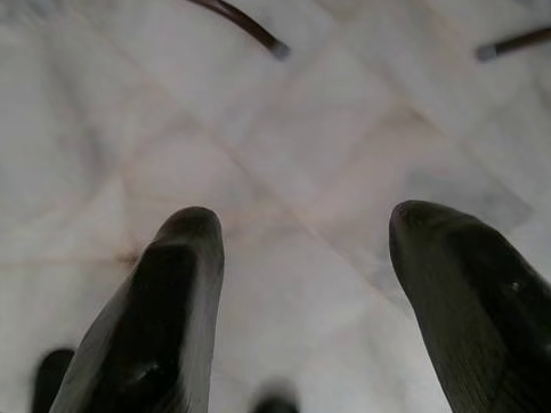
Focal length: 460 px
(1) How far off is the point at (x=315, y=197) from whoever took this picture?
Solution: Approximately 70.6 cm.
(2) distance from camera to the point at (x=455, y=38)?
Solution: Approximately 80.2 cm.
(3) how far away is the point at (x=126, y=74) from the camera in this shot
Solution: Approximately 79.0 cm.
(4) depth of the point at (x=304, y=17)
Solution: Approximately 80.6 cm.
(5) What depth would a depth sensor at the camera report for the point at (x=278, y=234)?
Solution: Approximately 69.1 cm.
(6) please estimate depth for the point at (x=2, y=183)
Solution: Approximately 75.7 cm.
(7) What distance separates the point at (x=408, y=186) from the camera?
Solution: Approximately 71.7 cm.
